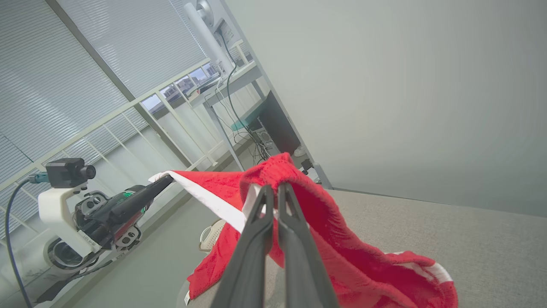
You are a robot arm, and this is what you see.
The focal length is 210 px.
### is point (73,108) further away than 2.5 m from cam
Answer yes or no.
No

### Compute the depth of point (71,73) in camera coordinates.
It's about 1.30 m away.

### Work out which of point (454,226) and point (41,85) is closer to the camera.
Closer: point (454,226)

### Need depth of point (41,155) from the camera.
It's about 1.25 m away.

